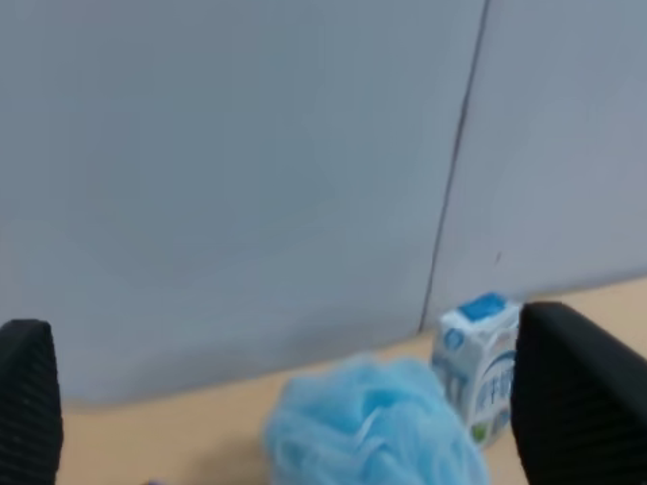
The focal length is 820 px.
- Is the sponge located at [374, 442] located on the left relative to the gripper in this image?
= No
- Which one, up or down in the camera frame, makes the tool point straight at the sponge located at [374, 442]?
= down
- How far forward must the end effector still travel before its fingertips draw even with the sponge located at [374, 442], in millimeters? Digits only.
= 261
